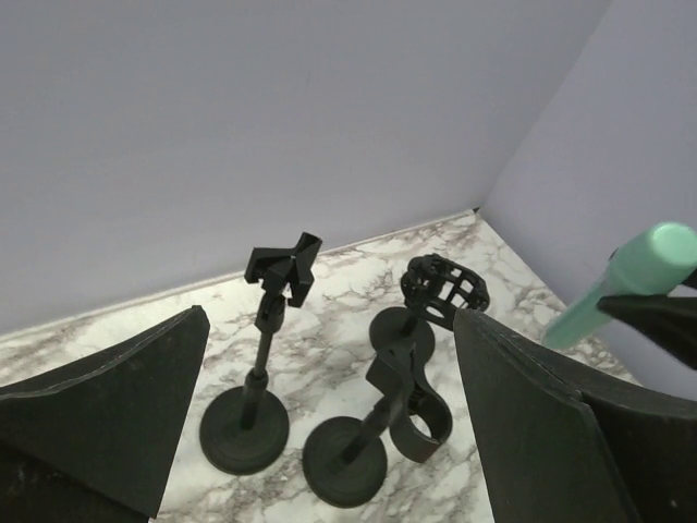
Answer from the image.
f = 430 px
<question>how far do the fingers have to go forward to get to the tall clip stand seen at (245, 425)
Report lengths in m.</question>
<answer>0.100 metres</answer>
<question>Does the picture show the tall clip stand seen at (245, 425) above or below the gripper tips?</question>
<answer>below</answer>
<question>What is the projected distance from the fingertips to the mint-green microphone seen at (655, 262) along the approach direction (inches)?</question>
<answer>4.0 inches</answer>
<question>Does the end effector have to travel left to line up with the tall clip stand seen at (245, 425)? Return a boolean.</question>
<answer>true</answer>
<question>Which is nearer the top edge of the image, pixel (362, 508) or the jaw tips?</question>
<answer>the jaw tips</answer>
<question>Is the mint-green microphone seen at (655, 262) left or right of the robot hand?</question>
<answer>right</answer>
